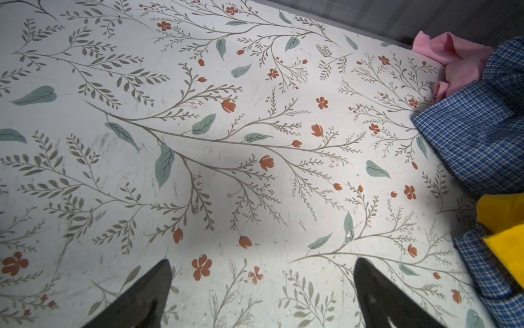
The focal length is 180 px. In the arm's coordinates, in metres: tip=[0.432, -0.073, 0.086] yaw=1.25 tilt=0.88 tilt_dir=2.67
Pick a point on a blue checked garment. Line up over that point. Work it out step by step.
Blue checked garment: at (479, 255)
Spot straight below the gripper: (245, 260)
Offset right in the picture ≈ 0.229 m
Offset up in the picture ≈ 0.001 m
Picture right, in the arm's axes = (cos(yaw), sin(yaw)) = (cos(1.25), sin(1.25)) = (0.315, 0.949)
Picture up, in the arm's axes = (-sin(yaw), cos(yaw)) = (-0.949, 0.315)
Move = offset right × picture right + offset up × picture up = 0.229 × (0.315, 0.949) + 0.001 × (-0.949, 0.315) = (0.071, 0.218) m
Goal = tip + move = (0.432, -0.073) + (0.071, 0.218) = (0.503, 0.145) m
Length of the move = √(0.071² + 0.218²) = 0.229 m
Already lined up (within 0.02 m)? 0.229 ≥ 0.02, so no
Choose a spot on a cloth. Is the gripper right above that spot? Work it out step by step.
Cloth: at (470, 59)
Spot straight below the gripper: (245, 260)
Offset right in the picture ≈ 0.316 m
Offset up in the picture ≈ 0.243 m
Picture right, in the arm's axes = (cos(yaw), sin(yaw)) = (cos(1.25), sin(1.25)) = (0.315, 0.949)
Picture up, in the arm's axes = (-sin(yaw), cos(yaw)) = (-0.949, 0.315)
Move = offset right × picture right + offset up × picture up = 0.316 × (0.315, 0.949) + 0.243 × (-0.949, 0.315) = (-0.131, 0.376) m
Goal = tip + move = (0.432, -0.073) + (-0.131, 0.376) = (0.301, 0.303) m
Length of the move = √((-0.131)² + 0.376²) = 0.398 m
Lined up (within 0.02 m)? 0.398 ≥ 0.02, so no
